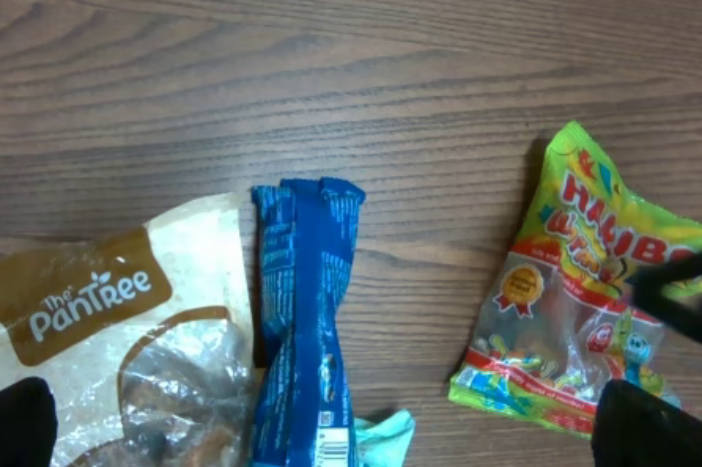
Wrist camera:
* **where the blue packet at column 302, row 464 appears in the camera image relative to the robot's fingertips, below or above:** Below.
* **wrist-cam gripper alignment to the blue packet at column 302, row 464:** 5 millimetres to the left, 109 millimetres down.
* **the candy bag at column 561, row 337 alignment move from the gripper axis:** 140 millimetres to the right, 111 millimetres down.
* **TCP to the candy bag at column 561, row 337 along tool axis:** 163 millimetres.
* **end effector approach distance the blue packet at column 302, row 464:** 76 millimetres.
